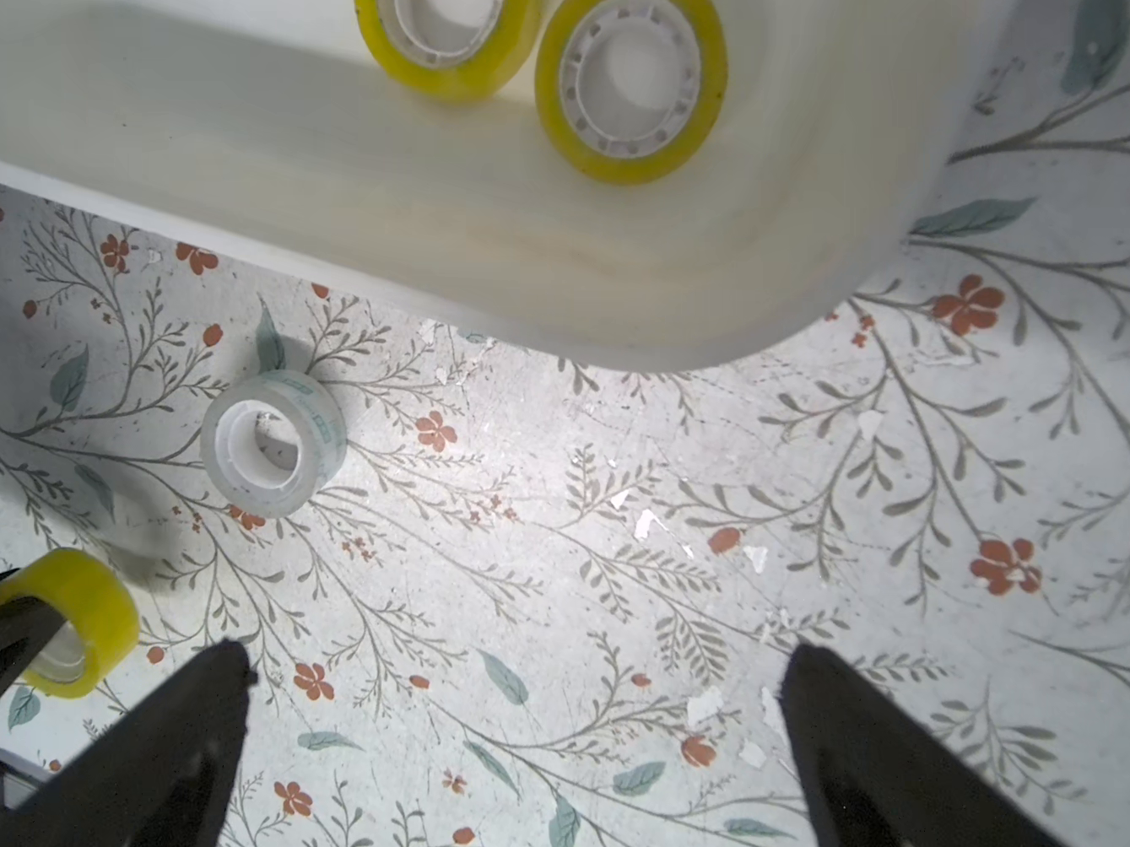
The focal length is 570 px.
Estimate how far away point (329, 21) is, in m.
0.172
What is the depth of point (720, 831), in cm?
21.2
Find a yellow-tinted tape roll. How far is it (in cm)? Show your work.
Pixel: (66, 579)
Endpoints: (38, 559), (99, 681)
Apparent span = √((99 - 38)² + (681 - 559)²) = 136 px
Real span ≈ 4.7 cm
Distance from the camera = focal length · real span / apparent span = 570 · 4.7 / 136 = 19.7 cm
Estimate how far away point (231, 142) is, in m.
0.188
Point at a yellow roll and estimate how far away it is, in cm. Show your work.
Pixel: (623, 139)
Endpoints: (536, 72), (727, 72)
Apparent span = 727 - 536 = 191 px
Real span ≈ 4.7 cm
Distance from the camera = focal length · real span / apparent span = 570 · 4.7 / 191 = 14.0 cm
